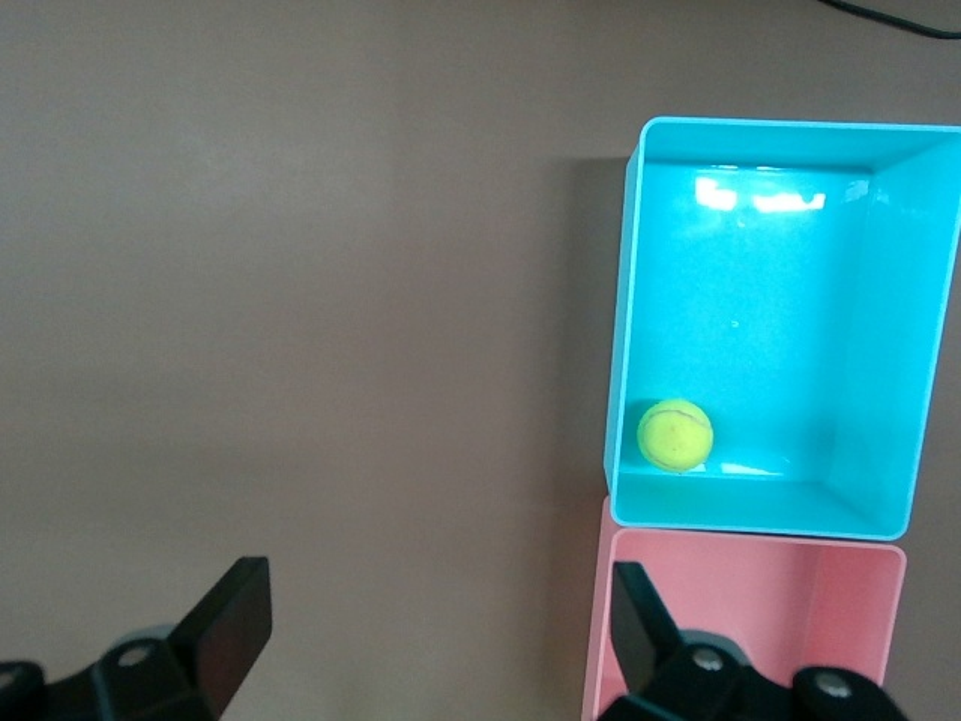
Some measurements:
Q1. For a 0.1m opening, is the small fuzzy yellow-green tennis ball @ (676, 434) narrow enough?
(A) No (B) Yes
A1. (B) Yes

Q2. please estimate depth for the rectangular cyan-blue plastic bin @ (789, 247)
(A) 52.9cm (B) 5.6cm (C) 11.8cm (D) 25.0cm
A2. (A) 52.9cm

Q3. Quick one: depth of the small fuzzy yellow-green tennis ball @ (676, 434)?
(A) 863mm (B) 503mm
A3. (B) 503mm

